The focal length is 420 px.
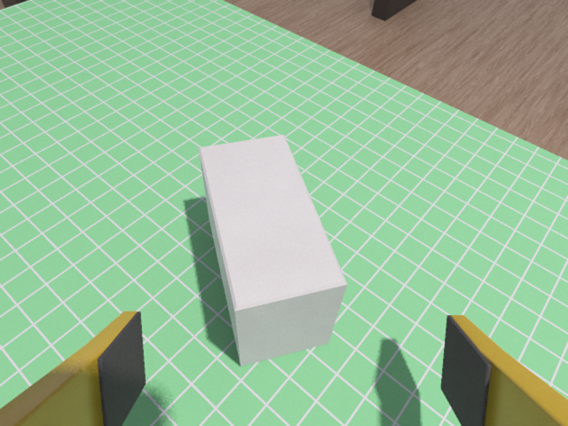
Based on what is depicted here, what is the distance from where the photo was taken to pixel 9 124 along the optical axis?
0.698 ft

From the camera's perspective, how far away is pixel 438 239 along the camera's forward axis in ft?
0.585

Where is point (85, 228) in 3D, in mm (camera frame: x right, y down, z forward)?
(-82, 6, 174)

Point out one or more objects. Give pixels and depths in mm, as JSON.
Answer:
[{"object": "block", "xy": [270, 249], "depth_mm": 120}]

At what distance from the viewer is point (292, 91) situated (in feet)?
0.790

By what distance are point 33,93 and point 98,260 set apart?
12.4 centimetres

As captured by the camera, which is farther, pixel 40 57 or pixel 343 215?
pixel 40 57

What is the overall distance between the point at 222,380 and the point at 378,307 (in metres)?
0.062

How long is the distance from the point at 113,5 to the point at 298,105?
16.9 cm

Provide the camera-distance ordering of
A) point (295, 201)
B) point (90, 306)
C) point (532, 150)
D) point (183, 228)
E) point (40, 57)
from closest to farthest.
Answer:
point (295, 201), point (90, 306), point (183, 228), point (532, 150), point (40, 57)

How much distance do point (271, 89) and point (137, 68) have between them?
0.082 m

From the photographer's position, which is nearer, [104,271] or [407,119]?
[104,271]

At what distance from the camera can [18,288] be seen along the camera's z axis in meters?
0.155

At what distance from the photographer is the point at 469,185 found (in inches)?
7.84

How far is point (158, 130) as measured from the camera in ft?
0.706

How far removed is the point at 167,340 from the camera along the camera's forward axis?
0.477ft

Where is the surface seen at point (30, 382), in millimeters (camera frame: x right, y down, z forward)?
(-82, 54, 135)

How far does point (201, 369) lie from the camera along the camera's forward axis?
5.50 inches
